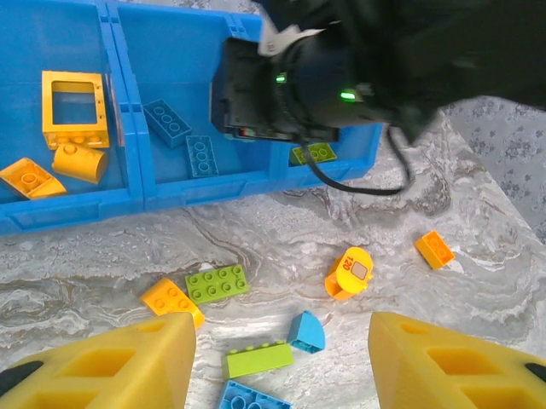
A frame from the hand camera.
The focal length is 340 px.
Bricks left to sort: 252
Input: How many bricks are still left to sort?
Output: 252 bricks
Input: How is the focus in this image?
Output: Mostly clear, with the dark equipment up close blurry
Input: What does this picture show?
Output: A robot gripper with yellow fingers is over a marbled surface scattered with colourful toy building bricks, next to blue bins holding more bricks.
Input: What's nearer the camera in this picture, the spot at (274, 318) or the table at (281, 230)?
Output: The spot at (274, 318).
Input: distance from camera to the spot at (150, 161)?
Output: 32 cm.
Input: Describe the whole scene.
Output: Orange, green and blue toy bricks lie on a grey and white marbled surface, with the gripper's yellow fingers at the bottom of the view. Behind them are blue bins with more bricks sorted inside by colour. A dark piece of equipment with green lights and a cable hangs over the bins at the top.
